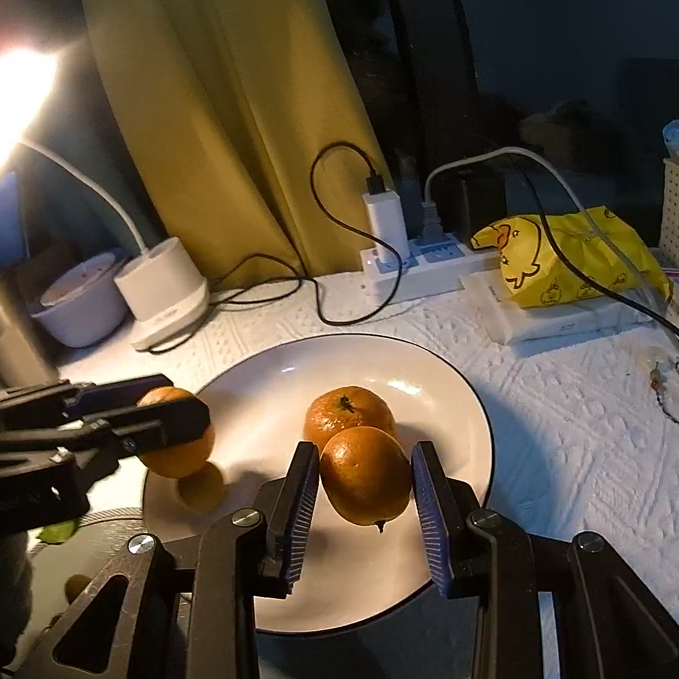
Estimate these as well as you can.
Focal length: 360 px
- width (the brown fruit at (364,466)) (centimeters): 3.1
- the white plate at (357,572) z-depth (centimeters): 12.9
